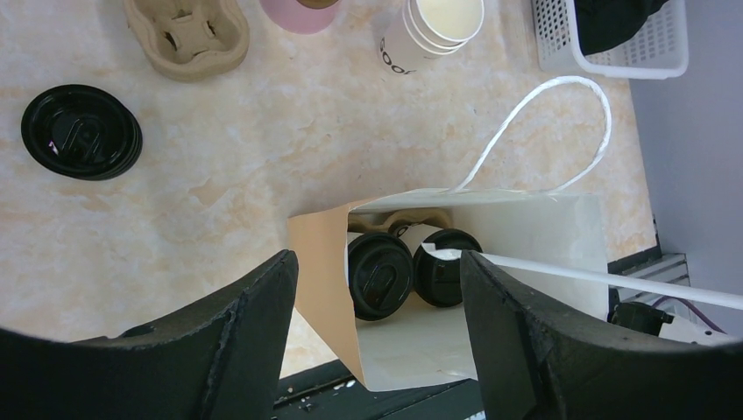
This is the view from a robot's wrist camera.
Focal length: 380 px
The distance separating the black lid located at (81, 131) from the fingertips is thirty-eight centimetres.
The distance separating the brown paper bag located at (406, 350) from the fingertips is eighteen centimetres.
